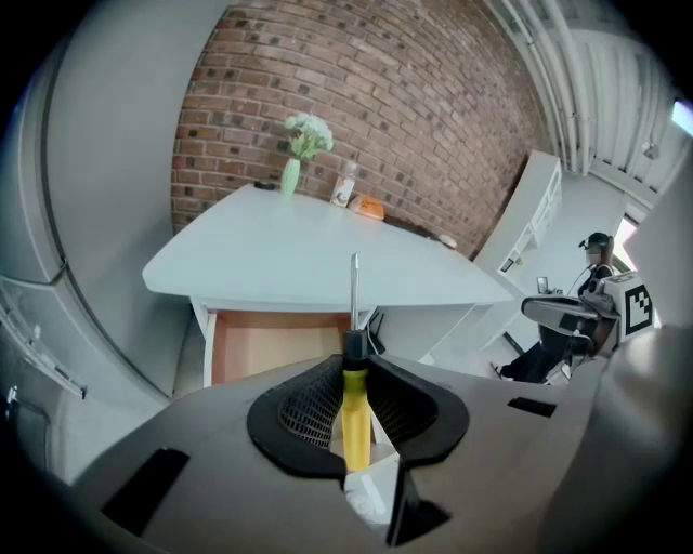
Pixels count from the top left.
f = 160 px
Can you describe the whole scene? This is a wide fisheye view of a room, with a gripper holding a screwdriver in the foreground and a white counter with an open drawer ahead. A vase of pale flowers and a few small items sit on the counter against a brick wall. A large grey cabinet or appliance stands on the left, and a person in dark clothes and a cap is on the right.
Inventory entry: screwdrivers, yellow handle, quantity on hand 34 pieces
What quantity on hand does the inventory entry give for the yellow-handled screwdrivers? The entry gives a quantity of 34 pieces.
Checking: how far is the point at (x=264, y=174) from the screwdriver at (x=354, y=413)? Approximately 753 mm.
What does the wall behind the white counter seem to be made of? It seems to be made of brick.
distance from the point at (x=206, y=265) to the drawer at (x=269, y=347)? Around 249 mm, point to point.
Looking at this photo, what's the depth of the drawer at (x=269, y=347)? The drawer at (x=269, y=347) sits about 328 mm away.
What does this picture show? A gripper holds a yellow-handled screwdriver upright in front of a white counter with an open drawer.
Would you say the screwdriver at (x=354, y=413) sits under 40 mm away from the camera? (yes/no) No
